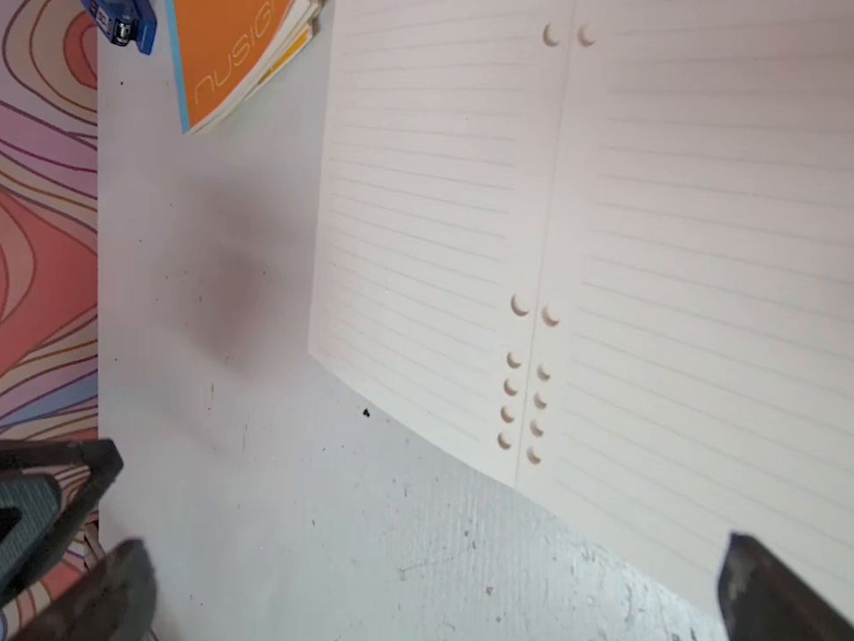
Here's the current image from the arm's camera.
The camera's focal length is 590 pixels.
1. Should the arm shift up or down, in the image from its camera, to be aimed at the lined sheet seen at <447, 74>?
Up.
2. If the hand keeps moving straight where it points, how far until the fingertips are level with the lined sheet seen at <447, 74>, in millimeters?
182 mm.
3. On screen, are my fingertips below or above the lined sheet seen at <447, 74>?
Below.
